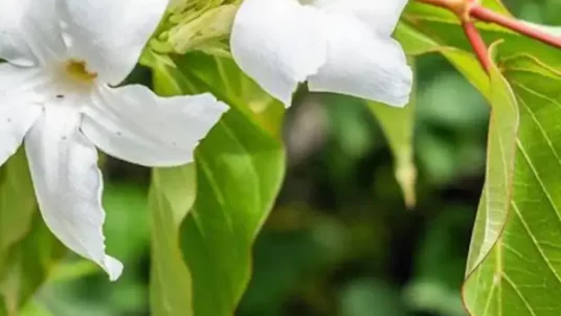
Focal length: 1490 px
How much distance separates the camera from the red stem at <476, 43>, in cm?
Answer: about 35.7 centimetres
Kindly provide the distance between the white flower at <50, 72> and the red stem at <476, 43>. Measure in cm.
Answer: about 11.3 centimetres
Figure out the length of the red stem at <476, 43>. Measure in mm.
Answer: about 13 millimetres
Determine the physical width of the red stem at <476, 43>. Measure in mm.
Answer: about 3 millimetres
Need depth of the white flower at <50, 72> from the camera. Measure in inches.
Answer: about 11.9 inches
